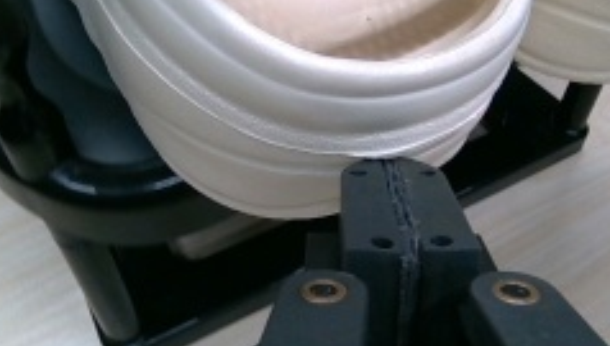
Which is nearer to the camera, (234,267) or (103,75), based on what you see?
(103,75)

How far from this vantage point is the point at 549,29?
0.149m

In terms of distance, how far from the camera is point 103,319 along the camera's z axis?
207 mm

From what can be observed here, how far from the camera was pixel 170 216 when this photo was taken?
0.507 ft

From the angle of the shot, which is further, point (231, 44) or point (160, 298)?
point (160, 298)

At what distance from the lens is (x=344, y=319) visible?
6.5cm

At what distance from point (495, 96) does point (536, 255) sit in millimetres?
102

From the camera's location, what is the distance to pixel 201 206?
155 millimetres

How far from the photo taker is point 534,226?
271mm

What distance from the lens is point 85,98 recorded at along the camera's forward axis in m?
0.161

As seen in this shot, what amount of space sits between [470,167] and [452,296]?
0.711 ft

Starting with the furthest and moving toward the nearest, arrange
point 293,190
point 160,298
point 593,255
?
point 593,255, point 160,298, point 293,190

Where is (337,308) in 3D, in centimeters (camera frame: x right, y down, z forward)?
(0.4, 1.6, 6.7)

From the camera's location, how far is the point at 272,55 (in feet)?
0.275

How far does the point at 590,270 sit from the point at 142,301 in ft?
0.662

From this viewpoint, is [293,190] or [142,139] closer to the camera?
[293,190]

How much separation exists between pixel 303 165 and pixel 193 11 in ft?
0.108

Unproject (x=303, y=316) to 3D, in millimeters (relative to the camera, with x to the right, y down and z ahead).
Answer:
(0, 17, 66)

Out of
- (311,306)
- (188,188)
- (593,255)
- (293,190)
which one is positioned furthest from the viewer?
(593,255)

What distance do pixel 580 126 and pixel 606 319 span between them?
110 millimetres

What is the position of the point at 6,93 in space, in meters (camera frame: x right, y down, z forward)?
(-0.069, -0.018, 0.133)

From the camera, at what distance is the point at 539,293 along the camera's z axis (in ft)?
0.226

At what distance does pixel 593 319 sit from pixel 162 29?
0.228 metres
